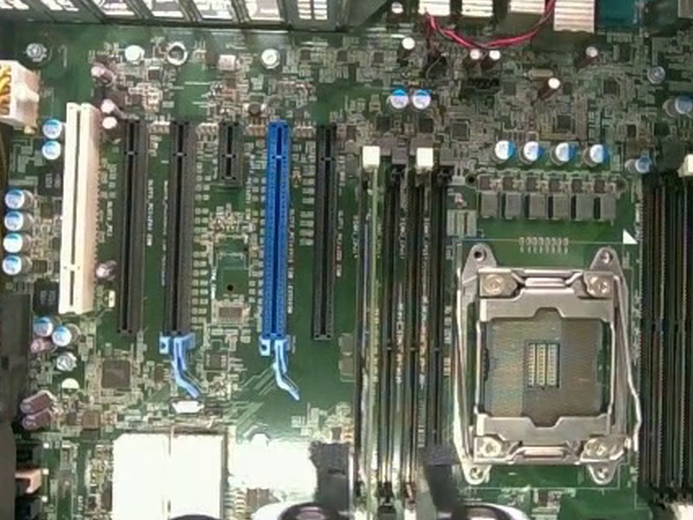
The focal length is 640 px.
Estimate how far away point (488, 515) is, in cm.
11.1
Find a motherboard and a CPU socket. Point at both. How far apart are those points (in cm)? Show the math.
Motherboard: at (311, 252), depth ≈ 27.9 cm
CPU socket: at (545, 394), depth ≈ 27.8 cm
Gap in the image plane ≈ 11.9 cm
Depth gap = 27.9 - 27.8 = 0.1 cm
Distance = √(gap in the image plane² + depth gap²) = √(11.9² + 0.1²) = 11.9 cm
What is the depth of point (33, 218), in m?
0.274
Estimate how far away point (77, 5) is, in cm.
25.9
